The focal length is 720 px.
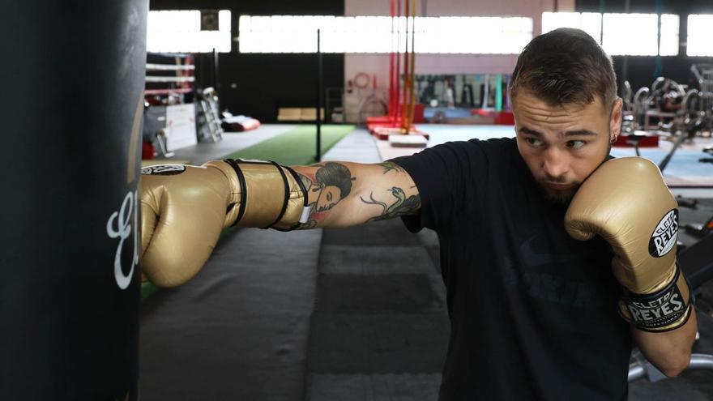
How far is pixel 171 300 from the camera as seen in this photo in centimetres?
380

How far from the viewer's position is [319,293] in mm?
4043

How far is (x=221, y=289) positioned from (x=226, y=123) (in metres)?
12.1

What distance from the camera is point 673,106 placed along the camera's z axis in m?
14.4

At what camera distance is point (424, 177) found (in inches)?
53.2

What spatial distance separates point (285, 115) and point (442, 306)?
1645cm

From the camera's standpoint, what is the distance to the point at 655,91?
14516 millimetres

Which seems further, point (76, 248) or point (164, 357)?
point (164, 357)

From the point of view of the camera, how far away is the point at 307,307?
3.75 metres

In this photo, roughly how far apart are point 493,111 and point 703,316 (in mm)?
14989

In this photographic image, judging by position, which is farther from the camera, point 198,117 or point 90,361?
point 198,117

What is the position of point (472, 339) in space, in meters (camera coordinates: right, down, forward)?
(0.22, 0.27, 1.38)

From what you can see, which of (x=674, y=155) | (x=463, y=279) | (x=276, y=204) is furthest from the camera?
(x=674, y=155)

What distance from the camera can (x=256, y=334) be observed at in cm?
333

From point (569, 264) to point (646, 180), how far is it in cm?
20

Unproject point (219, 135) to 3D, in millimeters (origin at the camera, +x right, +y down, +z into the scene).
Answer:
(-2550, -1203, 13297)

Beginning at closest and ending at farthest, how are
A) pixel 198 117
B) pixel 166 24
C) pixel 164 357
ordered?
pixel 164 357
pixel 198 117
pixel 166 24

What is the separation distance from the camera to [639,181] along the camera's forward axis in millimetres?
1255

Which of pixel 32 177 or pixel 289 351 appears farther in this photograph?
pixel 289 351

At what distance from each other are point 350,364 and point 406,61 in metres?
6.44

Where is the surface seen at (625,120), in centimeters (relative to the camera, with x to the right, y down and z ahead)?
(469, -140, 1246)

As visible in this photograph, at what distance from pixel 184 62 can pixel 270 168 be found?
16877 mm

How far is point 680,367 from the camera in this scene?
4.45 feet
